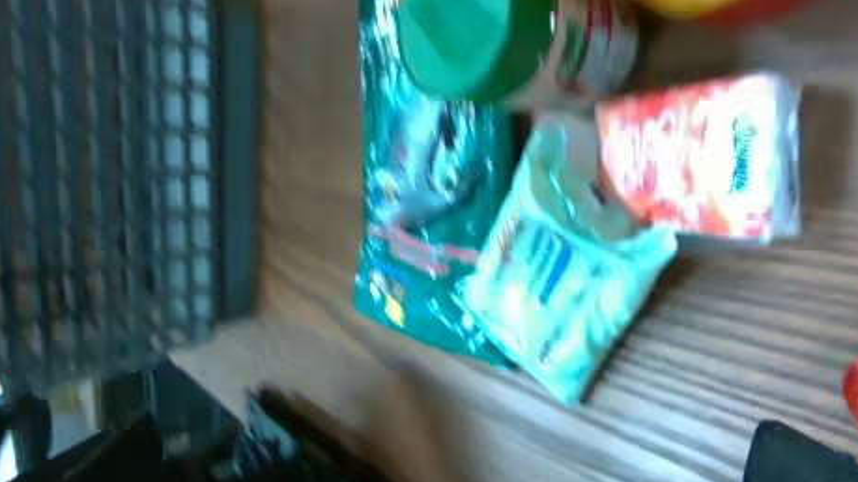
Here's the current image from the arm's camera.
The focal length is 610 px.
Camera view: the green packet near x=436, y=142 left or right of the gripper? left
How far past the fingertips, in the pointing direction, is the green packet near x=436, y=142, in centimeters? 25.8 centimeters
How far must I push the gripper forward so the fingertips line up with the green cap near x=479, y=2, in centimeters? 15.5 centimeters
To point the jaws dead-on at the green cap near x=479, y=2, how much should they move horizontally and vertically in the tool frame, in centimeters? 0.8 centimeters right, then 5.4 centimeters up
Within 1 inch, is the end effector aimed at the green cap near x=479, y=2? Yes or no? no
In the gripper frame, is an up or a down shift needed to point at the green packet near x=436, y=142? down
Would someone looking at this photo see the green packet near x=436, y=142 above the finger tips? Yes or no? yes
